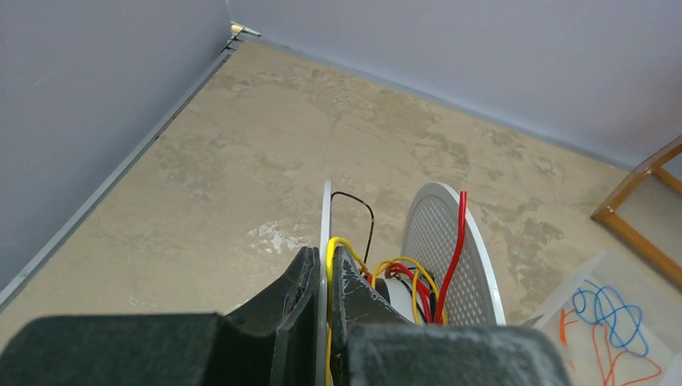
Q: what's the real distance the spot at pixel x=597, y=175 to the spot at pixel x=638, y=326
Report lengths in inches.
A: 9.9 inches
Q: camera to the spot at pixel x=579, y=209 distance pls
Report lengths in inches.
A: 20.9 inches
Q: In terms of depth, which comes first from the camera: the spot at pixel x=642, y=265 or the spot at pixel x=597, y=175?
A: The spot at pixel x=642, y=265
Q: which one closer to camera, the spot at pixel x=209, y=238 or the spot at pixel x=554, y=54?
A: The spot at pixel x=209, y=238
Q: How far away from the viewer does the spot at pixel x=609, y=283 sit? Report lengths in inches.
A: 17.7 inches
Q: Compute the depth of the spot at pixel x=638, y=326 in camera coordinates. Report lengths in inches.
A: 17.0 inches
Q: Measure the spot at pixel x=609, y=283 to the spot at pixel x=209, y=238, straight line. Report lengths in inches.
A: 20.4 inches
Q: Estimate the distance that separates the spot at pixel x=642, y=265 and the spot at pixel x=554, y=54. Report lengths in inches.
A: 13.1 inches
